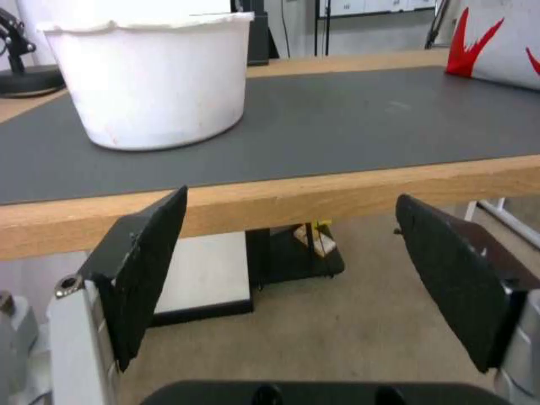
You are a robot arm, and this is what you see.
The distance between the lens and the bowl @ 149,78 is 25.1 cm.
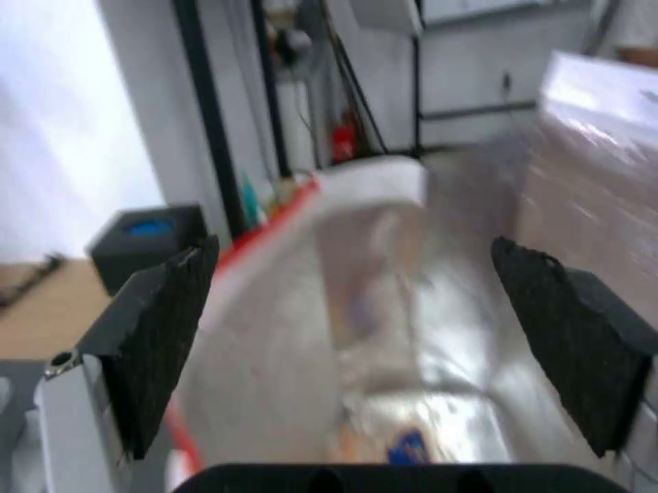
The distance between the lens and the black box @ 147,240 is 67.8 cm.
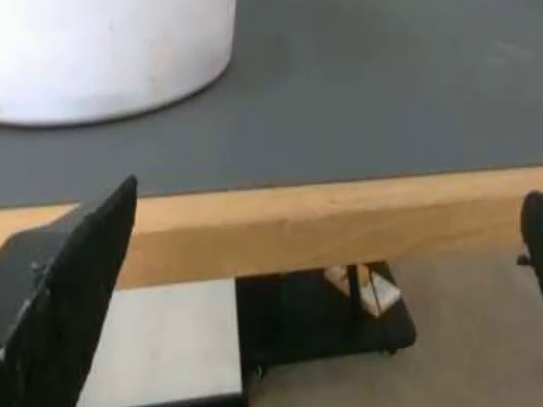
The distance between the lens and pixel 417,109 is 30.7 cm.
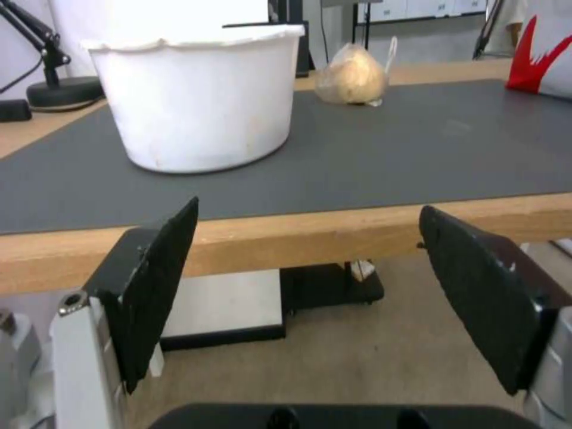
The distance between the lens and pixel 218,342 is 118.0 cm.
